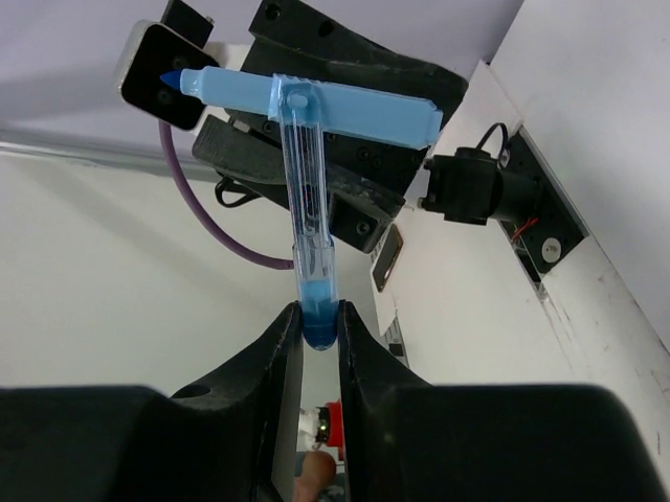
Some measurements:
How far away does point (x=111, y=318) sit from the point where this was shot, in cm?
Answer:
109.5
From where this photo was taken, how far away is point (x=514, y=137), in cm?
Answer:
57.1
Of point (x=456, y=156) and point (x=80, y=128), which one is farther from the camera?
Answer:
point (x=80, y=128)
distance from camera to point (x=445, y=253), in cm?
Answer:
75.4
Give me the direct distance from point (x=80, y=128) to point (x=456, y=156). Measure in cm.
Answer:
65.5
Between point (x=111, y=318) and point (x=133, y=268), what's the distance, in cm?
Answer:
21.4
